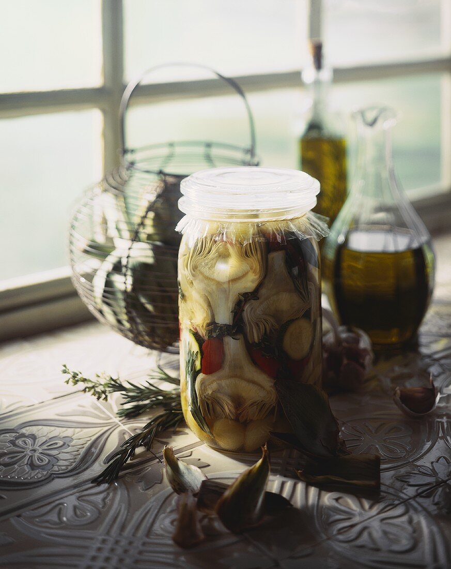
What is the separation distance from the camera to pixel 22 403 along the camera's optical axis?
74cm

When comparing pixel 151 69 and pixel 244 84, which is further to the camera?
pixel 244 84

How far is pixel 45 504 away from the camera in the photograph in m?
0.56

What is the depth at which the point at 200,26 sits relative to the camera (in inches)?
44.6

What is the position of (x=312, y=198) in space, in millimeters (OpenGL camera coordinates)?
(83, 81, -607)

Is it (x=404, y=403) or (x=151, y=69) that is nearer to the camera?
(x=404, y=403)

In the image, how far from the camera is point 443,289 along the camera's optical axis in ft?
3.57

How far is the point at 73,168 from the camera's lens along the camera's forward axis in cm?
107

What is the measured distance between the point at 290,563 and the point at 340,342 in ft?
1.05

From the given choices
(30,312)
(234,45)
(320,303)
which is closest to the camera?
(320,303)

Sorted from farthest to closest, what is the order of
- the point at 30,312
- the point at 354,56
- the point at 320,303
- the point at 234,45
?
the point at 354,56 > the point at 234,45 > the point at 30,312 > the point at 320,303

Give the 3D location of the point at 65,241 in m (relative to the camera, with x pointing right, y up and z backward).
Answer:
(-0.30, 0.08, -1.21)

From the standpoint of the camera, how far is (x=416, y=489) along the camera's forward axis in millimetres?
571

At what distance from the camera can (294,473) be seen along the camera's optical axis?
1.95 feet

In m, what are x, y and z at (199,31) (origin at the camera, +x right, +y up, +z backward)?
(-0.05, 0.44, -1.13)

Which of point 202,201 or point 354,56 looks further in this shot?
point 354,56

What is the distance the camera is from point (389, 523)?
529mm

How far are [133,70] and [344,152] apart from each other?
0.37m

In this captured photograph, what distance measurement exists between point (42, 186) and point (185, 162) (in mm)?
312

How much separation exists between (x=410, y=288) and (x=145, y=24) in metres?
0.63

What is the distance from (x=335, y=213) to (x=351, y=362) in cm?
33

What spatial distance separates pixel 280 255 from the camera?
0.58 m

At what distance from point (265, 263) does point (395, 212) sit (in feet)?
1.11
